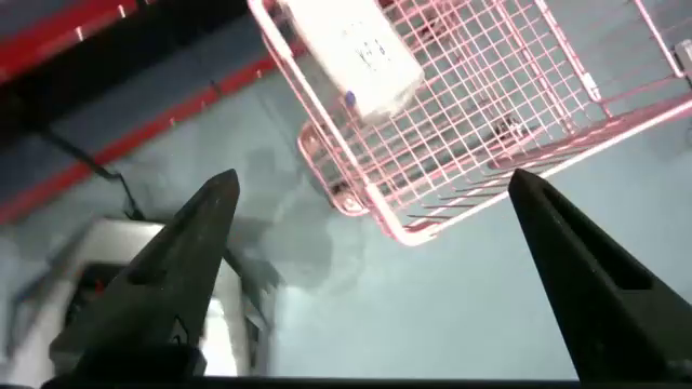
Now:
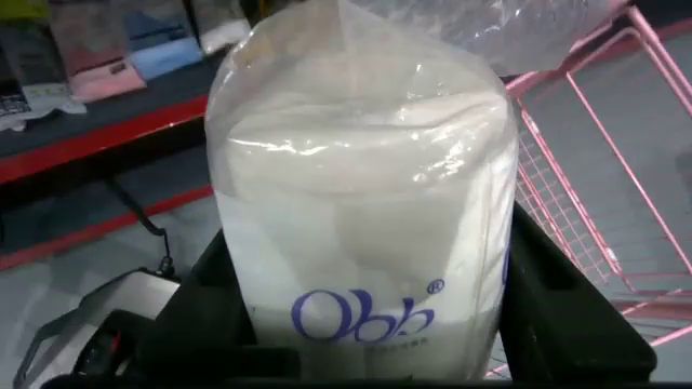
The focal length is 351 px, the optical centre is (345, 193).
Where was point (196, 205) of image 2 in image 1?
[152, 145]
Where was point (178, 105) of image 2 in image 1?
[80, 9]
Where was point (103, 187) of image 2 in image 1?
[40, 142]
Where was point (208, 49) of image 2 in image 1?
out of view
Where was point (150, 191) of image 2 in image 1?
[95, 137]
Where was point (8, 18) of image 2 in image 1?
out of view
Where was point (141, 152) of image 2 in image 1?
[71, 95]
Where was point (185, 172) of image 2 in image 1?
[127, 108]
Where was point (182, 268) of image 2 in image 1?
[153, 213]
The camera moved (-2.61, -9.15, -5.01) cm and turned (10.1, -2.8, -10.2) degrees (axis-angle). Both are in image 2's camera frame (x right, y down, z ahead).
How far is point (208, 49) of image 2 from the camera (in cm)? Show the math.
Same point in image 1: out of view, so can't triangulate
Depth by eye ≈ 65.8 cm
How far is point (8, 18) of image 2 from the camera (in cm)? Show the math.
Same point in image 1: out of view, so can't triangulate
Depth by eye ≈ 63.7 cm
